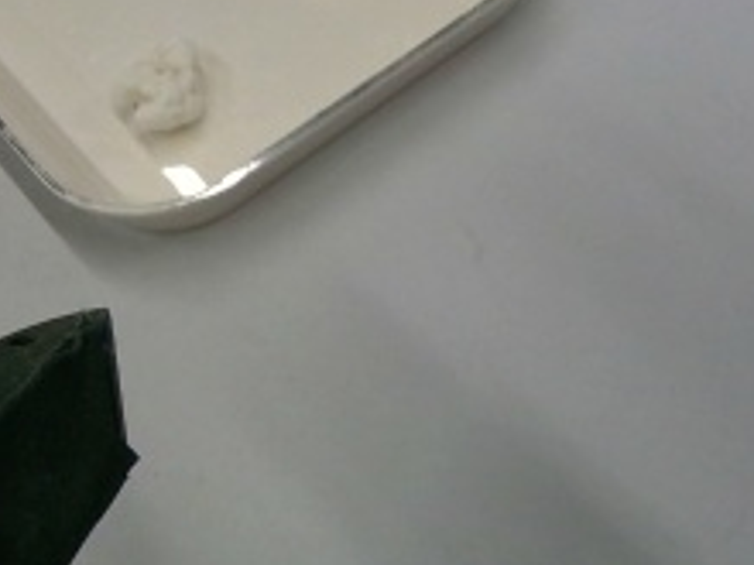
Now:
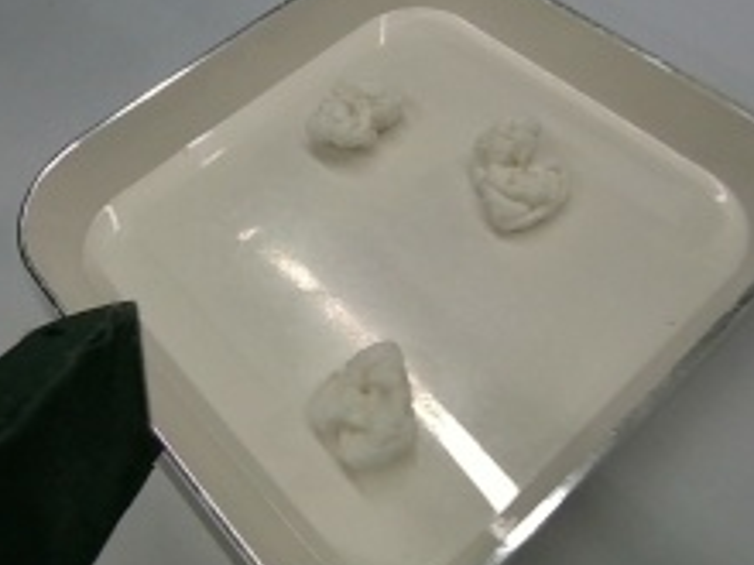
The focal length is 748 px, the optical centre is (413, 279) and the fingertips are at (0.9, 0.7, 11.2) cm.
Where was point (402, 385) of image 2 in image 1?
[191, 68]
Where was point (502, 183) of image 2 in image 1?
out of view
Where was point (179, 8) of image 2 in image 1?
out of view
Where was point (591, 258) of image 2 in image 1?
out of view
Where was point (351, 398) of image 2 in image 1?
[146, 74]
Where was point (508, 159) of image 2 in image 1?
out of view
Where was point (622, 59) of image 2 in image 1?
out of view
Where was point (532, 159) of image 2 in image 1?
out of view
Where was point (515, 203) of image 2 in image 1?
out of view
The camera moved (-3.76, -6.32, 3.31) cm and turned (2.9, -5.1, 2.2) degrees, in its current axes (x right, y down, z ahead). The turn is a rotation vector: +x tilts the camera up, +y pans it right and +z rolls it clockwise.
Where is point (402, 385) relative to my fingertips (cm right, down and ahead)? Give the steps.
Match in image 1: (191, 68)
Lens distortion: small
Corrected for the turn = (191, 68) rotated by (-2.9, 5.1, -2.2) degrees = (257, 120)
Shift in y = 120 - 385 = -265 px
Pixels from centre = 120 - 279 = -159 px
Depth = (focal length × move down - pixels from centre × move ahead) / shift = (748 × (-6.32) - (-159) × 3.31) / (-265) = (-4727.36 - (-526.29)) / (-265) = -4201.07 / (-265) = 15.9 cm
Right of the camera = (x - centre x) × depth / focal length = (402 - 413) × 15.9 / 748 = -0.2 cm
Down from the camera = (y - centre y) × depth / focal length = (385 - 279) × 15.9 / 748 = 2.3 cm
Offset = (right, down, depth) - fingertips = (-0.2, 2.3, 15.9) - (0.9, 0.7, 11.2) = (-1.1, 1.6, 4.7) cm
Between the fingers? no
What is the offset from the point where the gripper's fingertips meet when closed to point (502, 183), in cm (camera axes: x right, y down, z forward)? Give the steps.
Match in image 1: out of view, so can't triangulate
Estimated depth ≈ 18.2 cm
Right of the camera = (x - centre x) × depth / focal length = (502 - 413) × 18.2 / 748 = 2.2 cm
Down from the camera = (y - centre y) × depth / focal length = (183 - 279) × 18.2 / 748 = -2.3 cm
Offset = (right, down, depth) - fingertips = (2.2, -2.3, 18.2) - (0.9, 0.7, 11.2) = (1.3, -3.0, 7.0) cm
Between the fingers? no
